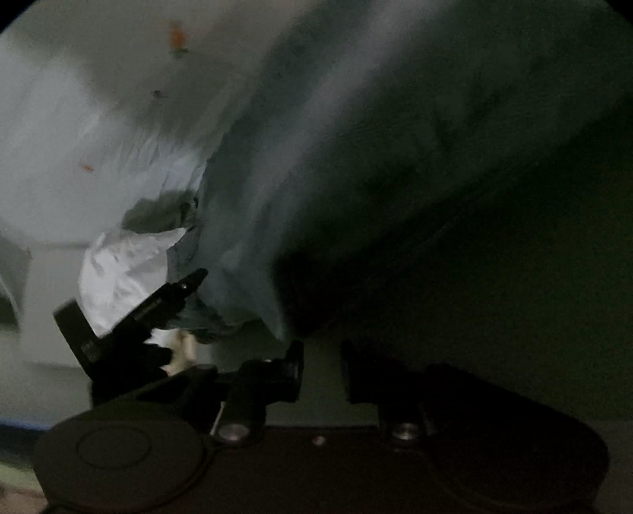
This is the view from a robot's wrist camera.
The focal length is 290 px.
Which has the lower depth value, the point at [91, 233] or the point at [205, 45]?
the point at [205, 45]

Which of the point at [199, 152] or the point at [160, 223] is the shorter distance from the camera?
the point at [199, 152]

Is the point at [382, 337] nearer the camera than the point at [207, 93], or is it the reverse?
the point at [382, 337]

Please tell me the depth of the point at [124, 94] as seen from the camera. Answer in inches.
around 12.8 inches

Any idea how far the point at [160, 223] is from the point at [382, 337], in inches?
around 29.5 inches

